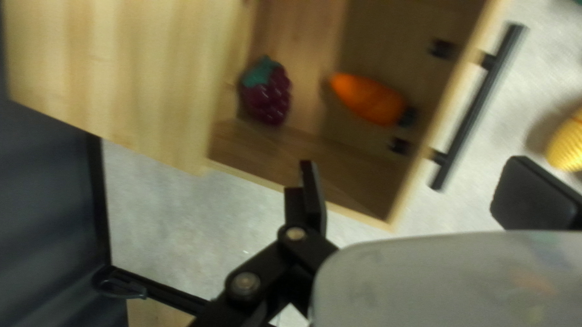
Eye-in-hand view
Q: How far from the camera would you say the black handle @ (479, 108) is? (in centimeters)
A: 23.3 centimeters
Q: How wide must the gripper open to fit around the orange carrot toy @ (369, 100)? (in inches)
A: 1.4 inches
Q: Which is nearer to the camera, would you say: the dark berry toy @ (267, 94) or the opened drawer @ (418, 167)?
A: The opened drawer
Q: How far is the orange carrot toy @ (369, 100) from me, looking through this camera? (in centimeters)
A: 30.5 centimeters
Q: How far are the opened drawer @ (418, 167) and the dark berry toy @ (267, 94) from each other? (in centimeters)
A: 17.6 centimeters
